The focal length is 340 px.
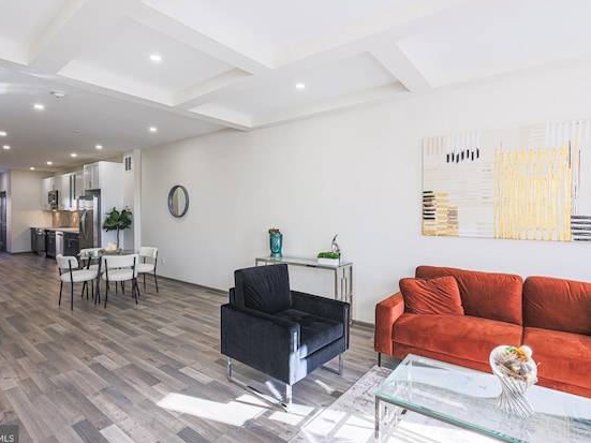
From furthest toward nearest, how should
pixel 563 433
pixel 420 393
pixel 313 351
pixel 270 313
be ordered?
pixel 270 313
pixel 313 351
pixel 420 393
pixel 563 433

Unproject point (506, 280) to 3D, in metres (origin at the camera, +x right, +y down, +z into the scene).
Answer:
(1.87, 0.52, 3.07)

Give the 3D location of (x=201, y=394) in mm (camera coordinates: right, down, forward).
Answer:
(-743, 1354, 2657)

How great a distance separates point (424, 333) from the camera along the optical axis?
2.82 metres

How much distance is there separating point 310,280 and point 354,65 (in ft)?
9.03

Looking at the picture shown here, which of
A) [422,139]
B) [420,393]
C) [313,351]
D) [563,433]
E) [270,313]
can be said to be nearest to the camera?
[563,433]

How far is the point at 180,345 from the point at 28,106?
3675 mm

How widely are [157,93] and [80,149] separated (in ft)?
14.9

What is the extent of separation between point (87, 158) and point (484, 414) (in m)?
9.53

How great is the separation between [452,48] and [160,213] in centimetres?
589

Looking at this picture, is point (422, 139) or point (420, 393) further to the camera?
point (422, 139)

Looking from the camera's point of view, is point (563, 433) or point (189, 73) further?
point (189, 73)

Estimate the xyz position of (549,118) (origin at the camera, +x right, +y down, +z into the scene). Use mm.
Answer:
(2261, -917, 3085)

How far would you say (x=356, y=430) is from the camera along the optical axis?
2.25m

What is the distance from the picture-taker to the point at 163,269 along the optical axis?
22.9ft

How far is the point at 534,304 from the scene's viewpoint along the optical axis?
291 cm

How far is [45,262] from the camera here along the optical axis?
897cm

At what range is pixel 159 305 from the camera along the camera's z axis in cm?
509

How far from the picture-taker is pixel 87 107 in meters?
4.38

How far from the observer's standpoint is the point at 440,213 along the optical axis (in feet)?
11.9

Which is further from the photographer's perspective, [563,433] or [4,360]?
[4,360]

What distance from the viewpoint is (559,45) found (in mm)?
2838

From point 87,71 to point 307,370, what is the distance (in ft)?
11.2
